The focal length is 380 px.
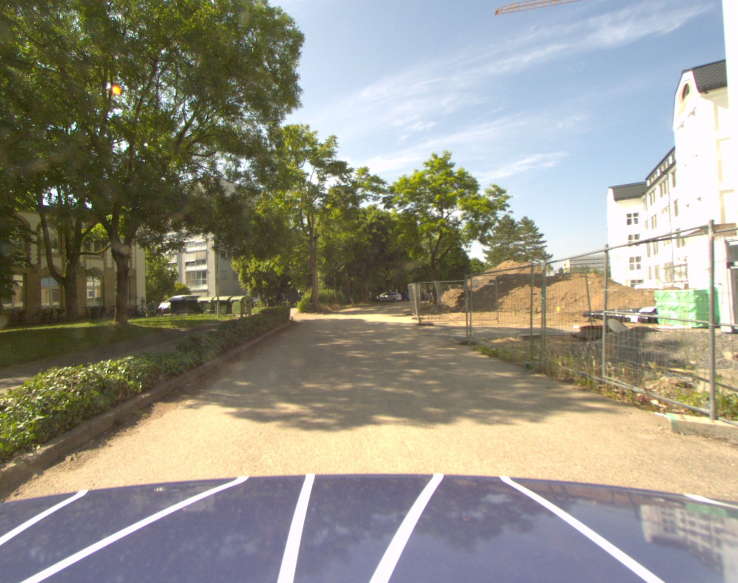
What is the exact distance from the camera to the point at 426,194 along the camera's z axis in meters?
33.3

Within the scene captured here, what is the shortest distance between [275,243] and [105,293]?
19771 mm

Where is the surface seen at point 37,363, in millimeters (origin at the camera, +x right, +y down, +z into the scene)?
(-7725, 1682, 7794)

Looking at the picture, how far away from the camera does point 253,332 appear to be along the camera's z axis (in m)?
11.3

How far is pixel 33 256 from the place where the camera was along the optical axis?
21.2m

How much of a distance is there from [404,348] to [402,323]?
26.5 ft

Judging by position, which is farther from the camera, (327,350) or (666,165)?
(666,165)

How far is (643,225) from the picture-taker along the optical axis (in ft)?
247

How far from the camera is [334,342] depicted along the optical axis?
12354 millimetres

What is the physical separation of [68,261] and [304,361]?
1820 centimetres

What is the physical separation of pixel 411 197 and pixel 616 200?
65.1m

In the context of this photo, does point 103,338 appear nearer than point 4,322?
Yes

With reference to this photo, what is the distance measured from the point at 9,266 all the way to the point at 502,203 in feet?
91.9

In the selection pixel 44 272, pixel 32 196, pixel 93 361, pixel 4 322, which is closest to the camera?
pixel 32 196

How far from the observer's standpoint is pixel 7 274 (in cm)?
1255

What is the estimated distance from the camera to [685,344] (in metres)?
8.38

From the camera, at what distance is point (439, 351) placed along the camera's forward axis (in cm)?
1056

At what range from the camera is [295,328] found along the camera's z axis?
57.6 ft

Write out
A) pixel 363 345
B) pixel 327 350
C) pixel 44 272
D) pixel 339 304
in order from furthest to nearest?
pixel 339 304
pixel 44 272
pixel 363 345
pixel 327 350

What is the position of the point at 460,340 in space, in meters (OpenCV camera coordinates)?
(2.89, 1.60, 13.02)

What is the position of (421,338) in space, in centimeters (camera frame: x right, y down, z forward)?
(175, 162, 1365)

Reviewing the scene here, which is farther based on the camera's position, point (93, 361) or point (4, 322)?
point (4, 322)

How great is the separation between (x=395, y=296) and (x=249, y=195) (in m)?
44.9
